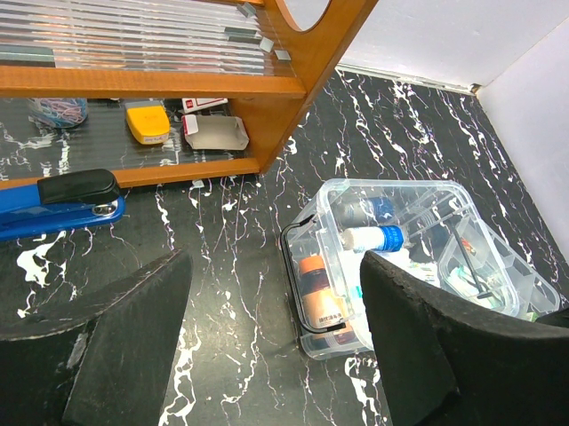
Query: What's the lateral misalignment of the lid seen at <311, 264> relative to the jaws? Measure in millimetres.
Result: Right by 38 mm.
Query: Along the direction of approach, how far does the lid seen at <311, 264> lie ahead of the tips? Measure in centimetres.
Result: 13.0 cm.
